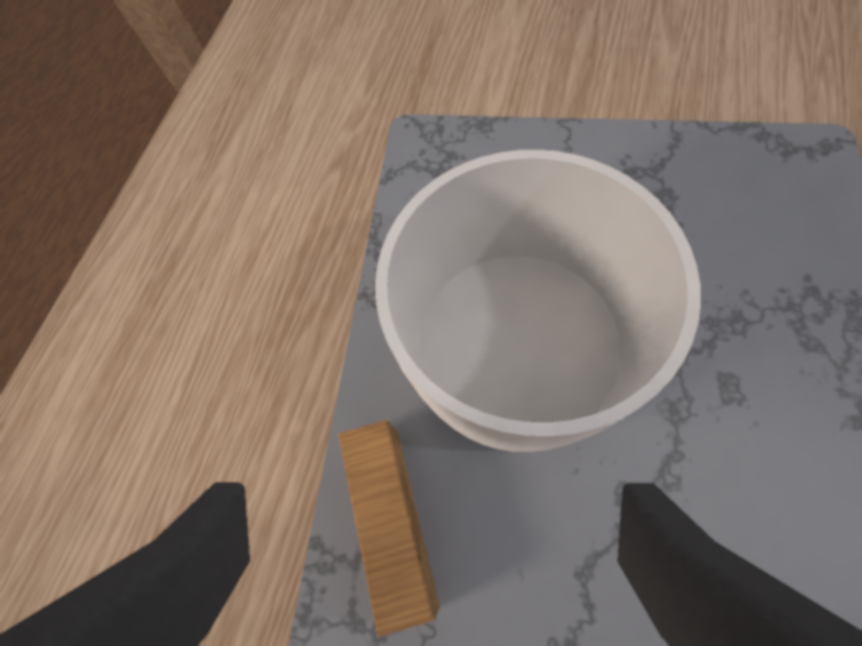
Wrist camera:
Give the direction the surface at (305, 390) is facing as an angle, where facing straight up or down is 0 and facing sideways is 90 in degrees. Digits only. 0
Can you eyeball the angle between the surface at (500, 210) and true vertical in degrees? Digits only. 3
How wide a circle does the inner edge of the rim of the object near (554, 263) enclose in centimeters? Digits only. 10.0
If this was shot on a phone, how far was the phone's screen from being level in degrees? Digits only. 23
